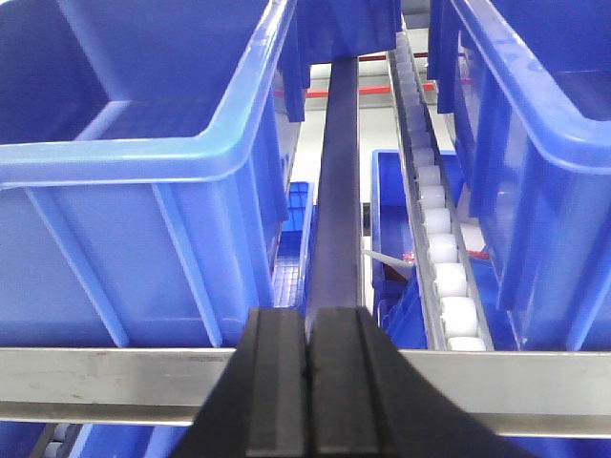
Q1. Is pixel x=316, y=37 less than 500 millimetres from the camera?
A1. No.

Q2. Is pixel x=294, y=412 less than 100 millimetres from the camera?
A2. Yes.

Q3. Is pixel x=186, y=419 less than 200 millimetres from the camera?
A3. No.

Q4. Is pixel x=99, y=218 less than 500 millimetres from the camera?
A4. Yes.

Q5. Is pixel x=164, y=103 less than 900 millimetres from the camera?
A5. Yes.

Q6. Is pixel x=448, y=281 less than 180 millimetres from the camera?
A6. No.

